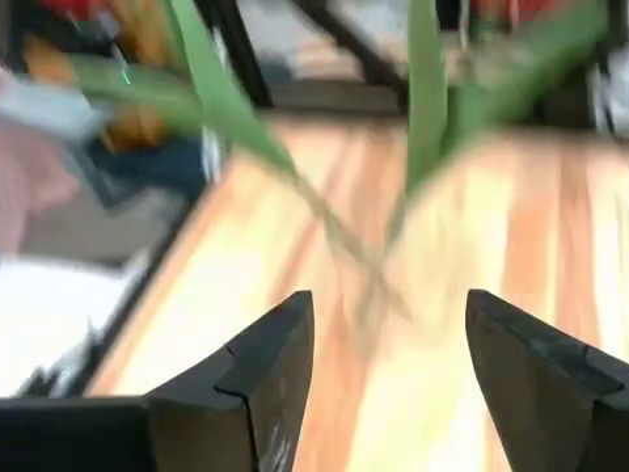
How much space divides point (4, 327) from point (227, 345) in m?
0.507

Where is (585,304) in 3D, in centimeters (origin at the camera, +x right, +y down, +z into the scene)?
(22.0, 5.6, 32.4)

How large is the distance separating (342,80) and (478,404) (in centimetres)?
45.1

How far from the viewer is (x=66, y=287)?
485 millimetres

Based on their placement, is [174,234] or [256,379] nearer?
[256,379]

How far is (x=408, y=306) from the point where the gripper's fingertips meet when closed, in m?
0.269

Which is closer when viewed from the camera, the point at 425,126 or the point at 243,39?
the point at 425,126

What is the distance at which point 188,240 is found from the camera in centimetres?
48.4

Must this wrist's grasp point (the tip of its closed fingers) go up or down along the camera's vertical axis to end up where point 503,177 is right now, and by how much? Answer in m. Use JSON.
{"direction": "up", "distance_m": 0.081}

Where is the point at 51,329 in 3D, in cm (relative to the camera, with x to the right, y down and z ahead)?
(-26.5, 9.5, 44.9)

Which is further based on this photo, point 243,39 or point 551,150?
point 243,39

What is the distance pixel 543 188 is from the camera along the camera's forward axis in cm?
40.8

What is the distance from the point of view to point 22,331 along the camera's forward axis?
45.8 cm

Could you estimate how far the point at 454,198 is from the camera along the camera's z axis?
1.407 ft

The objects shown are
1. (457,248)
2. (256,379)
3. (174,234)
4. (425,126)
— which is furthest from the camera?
(174,234)

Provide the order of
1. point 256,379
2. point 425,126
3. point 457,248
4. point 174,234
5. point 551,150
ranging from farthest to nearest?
point 174,234, point 551,150, point 457,248, point 425,126, point 256,379

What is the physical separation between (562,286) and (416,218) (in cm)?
14.9

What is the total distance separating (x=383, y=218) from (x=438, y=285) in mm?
98

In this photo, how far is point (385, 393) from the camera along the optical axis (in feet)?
1.060

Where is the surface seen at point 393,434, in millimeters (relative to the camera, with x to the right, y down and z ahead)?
(58, 145, 303)

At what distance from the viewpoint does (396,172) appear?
473mm

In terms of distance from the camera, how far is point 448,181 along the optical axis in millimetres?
444

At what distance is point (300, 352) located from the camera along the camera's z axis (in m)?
0.085

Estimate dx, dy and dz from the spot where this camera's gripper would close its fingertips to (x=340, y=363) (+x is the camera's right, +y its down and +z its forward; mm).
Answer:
(2, 86, 240)

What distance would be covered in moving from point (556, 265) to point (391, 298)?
148 millimetres

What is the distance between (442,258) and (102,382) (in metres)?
0.327

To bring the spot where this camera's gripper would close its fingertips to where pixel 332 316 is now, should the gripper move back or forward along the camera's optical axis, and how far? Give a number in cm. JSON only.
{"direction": "forward", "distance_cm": 27.0}
